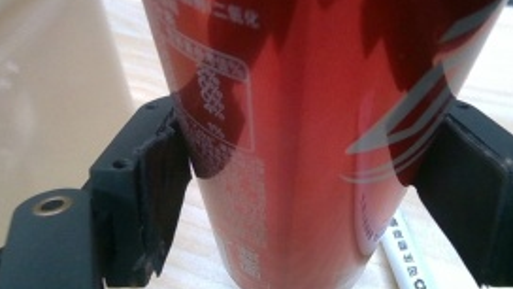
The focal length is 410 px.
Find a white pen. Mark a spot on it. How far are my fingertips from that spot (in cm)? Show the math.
Where the fingertips would meet: pixel (295, 116), depth ≈ 11.2 cm
White pen: pixel (404, 255), depth ≈ 18.3 cm
Forward = object depth - fingertip depth = 18.3 - 11.2 = 7.1 cm
Right of the fingertips ≈ 5.4 cm
Down from the fingertips ≈ 6.7 cm
Distance = sqrt(forward^2 + right^2 + down^2) = sqrt(7.1^2 + 5.4^2 + 6.7^2) = 11.2 cm
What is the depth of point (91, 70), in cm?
16.1
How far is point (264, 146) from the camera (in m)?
0.064
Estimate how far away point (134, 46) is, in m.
0.298
